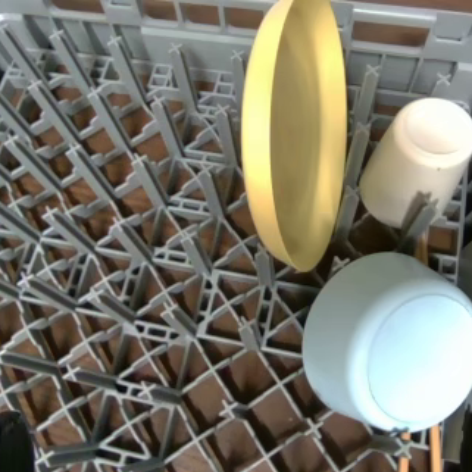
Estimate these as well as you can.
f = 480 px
Question: How far must the jaws travel forward to reach the level of the yellow plate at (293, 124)?
Answer: About 295 millimetres.

Question: How far forward along the approach axis does the white bowl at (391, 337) sit relative to the gripper's fingertips?
Answer: About 161 millimetres.

Question: Does the yellow plate appear on the left or right relative to the tool tip?
Answer: Right.

